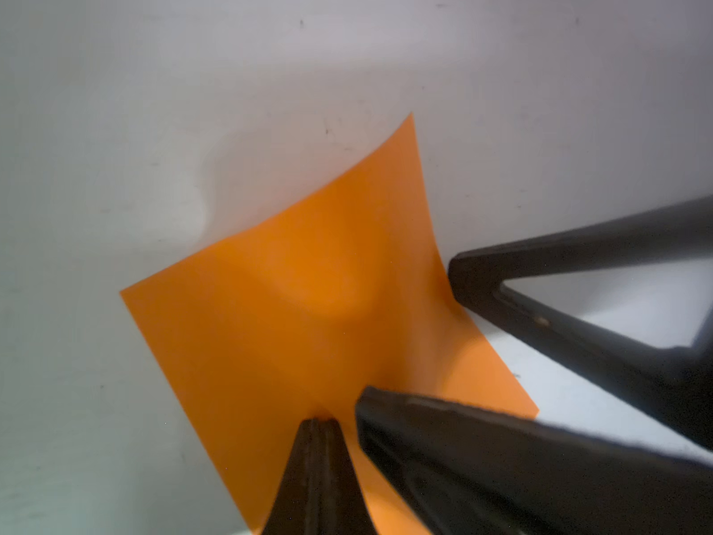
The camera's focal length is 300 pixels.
1. What's the depth to the white tabletop at (x=39, y=184) (mm)? Answer in JSON.
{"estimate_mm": 68}
2. Report the depth value at the spot at pixel (x=204, y=216). I need it in mm. Answer in JSON.
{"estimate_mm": 82}
3. What distance separates the square orange paper sheet at (x=294, y=301) from the camera (mm)? Answer in JSON.
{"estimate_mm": 91}
4. I'd like the distance from the camera to the spot at pixel (x=85, y=450). I need it in mm. Answer in JSON.
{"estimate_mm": 76}
5. How much is the distance from the spot at pixel (x=85, y=450) to the square orange paper sheet at (x=294, y=301) (mm)? Answer in JSON.
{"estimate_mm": 70}
6. How far is the spot at pixel (x=336, y=69) from where the picture was taken (mm)? Answer in JSON.
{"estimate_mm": 92}
7. What depth does the camera see the spot at pixel (x=351, y=40) at (mm)? Answer in JSON.
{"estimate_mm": 93}
